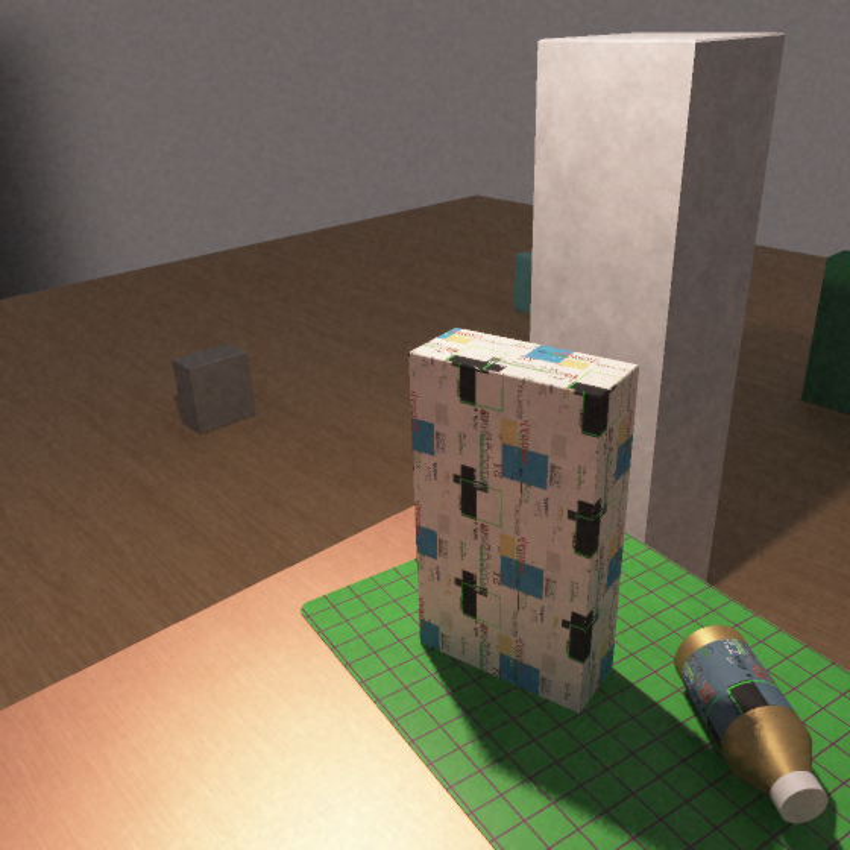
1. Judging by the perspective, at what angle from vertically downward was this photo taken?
64°
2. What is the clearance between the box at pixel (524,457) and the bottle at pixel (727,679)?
45 mm
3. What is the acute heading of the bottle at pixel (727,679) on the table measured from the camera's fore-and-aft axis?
6°
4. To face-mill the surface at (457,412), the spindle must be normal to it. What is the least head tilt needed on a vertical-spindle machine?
90°
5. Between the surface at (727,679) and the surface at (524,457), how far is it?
207 mm
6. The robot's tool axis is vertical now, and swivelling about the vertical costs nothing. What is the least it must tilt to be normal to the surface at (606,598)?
90°
